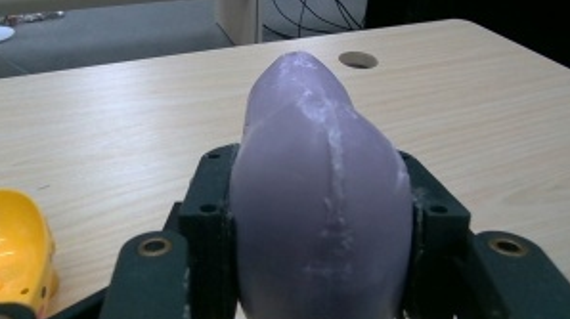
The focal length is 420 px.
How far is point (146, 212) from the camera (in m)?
0.311
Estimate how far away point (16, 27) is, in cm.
249.9
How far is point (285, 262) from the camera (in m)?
0.068
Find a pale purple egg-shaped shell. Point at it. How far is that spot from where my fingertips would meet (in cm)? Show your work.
Where the fingertips would meet: at (306, 176), depth ≈ 11.4 cm
Pale purple egg-shaped shell: at (316, 188), depth ≈ 6.5 cm
Forward = object depth − fingertip depth = 6.5 − 11.4 = -4.9 cm
Right of the fingertips ≈ -0.3 cm
Down from the fingertips ≈ -0.1 cm
Straight-line distance = √(forward² + right² + down²) = √((-4.9)² + (-0.3)² + (-0.1)²) = 4.9 cm
